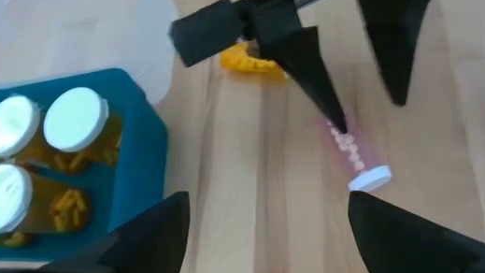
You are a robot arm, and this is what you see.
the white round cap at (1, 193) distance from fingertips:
7in.
